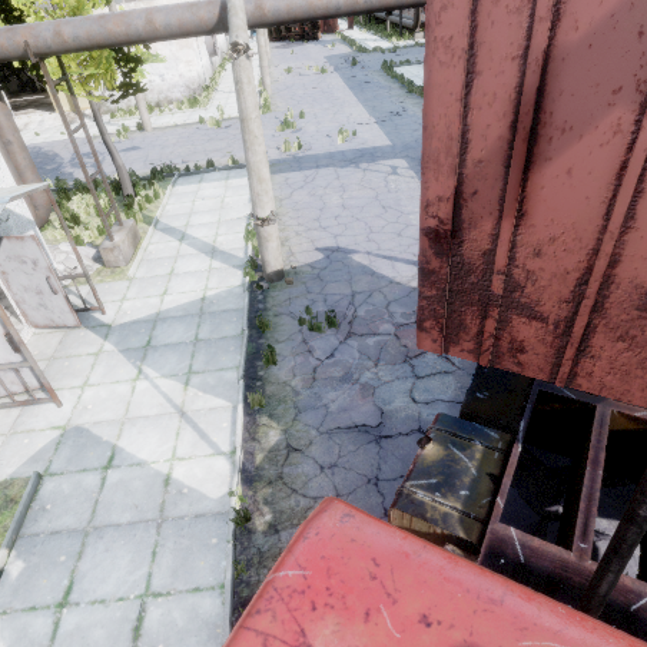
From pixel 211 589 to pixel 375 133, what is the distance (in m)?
19.1

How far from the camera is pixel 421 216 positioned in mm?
2883

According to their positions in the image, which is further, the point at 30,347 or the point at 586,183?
the point at 30,347

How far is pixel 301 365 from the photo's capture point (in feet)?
27.6

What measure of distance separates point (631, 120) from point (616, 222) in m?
0.47

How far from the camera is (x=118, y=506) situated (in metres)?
6.27

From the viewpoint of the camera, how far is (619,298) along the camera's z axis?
2638 mm

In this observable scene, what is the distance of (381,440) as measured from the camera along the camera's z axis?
6.90 m

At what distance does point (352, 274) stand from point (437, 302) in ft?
25.5

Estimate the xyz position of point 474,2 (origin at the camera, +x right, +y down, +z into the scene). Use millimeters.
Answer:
(663, -1420, 2146)

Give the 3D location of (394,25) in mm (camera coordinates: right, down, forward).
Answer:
(7648, -32755, 52765)

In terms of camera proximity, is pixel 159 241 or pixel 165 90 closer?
pixel 159 241

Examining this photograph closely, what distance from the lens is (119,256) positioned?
1206cm

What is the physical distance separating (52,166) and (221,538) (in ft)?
69.8

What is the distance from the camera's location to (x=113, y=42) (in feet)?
31.2

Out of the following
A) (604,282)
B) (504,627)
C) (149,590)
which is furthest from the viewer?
(149,590)

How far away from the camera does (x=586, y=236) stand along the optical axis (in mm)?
2521

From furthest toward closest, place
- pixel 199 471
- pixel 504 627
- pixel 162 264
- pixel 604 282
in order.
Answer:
1. pixel 162 264
2. pixel 199 471
3. pixel 604 282
4. pixel 504 627

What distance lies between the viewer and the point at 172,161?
64.6 feet

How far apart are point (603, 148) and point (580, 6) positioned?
1.96 ft

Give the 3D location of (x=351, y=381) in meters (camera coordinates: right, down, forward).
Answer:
(0.47, 1.03, 7.99)

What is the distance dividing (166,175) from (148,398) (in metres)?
12.6

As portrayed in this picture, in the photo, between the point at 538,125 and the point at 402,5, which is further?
the point at 402,5
